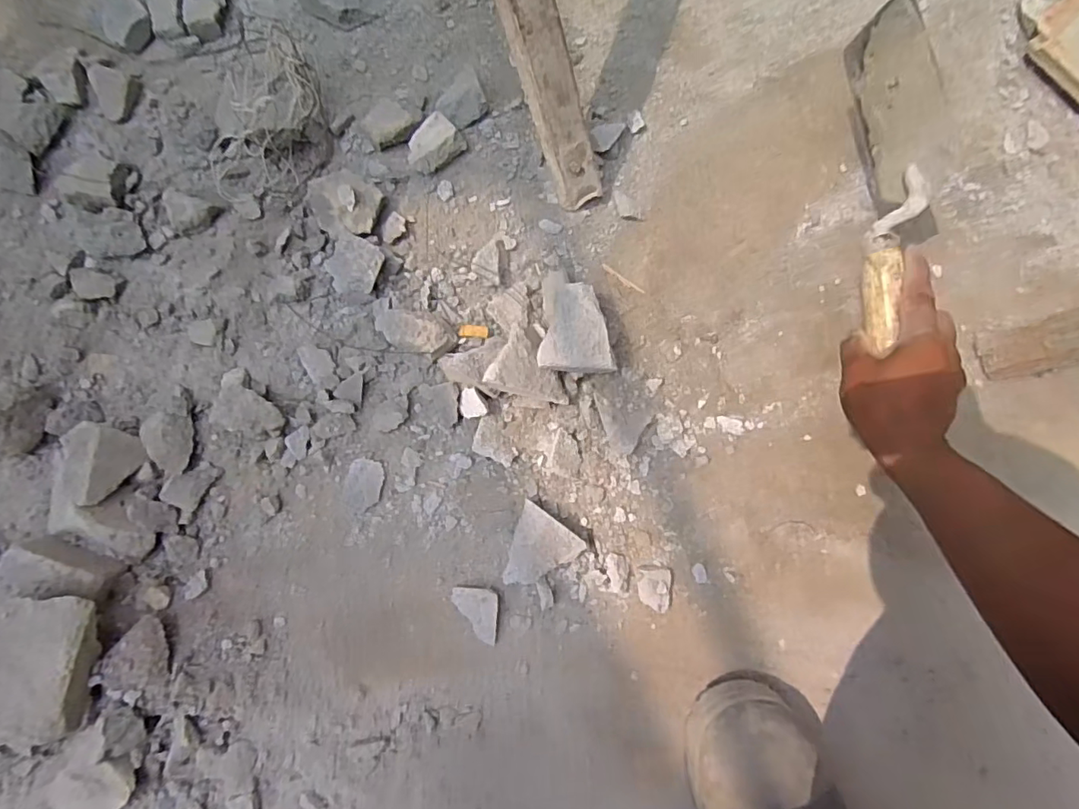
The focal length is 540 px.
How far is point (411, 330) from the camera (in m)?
0.467
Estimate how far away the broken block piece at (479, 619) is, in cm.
46.3
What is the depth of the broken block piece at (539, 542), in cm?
46.3
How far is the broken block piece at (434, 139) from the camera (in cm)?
51.2
